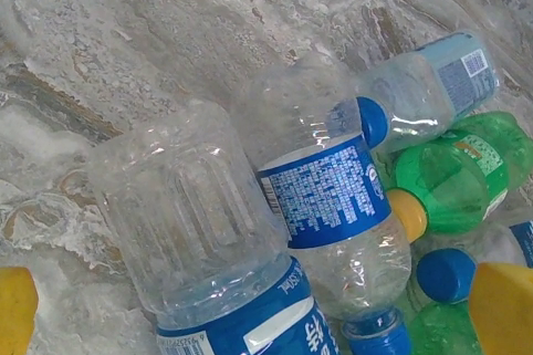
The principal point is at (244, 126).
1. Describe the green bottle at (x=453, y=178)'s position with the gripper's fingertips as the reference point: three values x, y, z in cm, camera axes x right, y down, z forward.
(12.1, -0.5, 15.9)
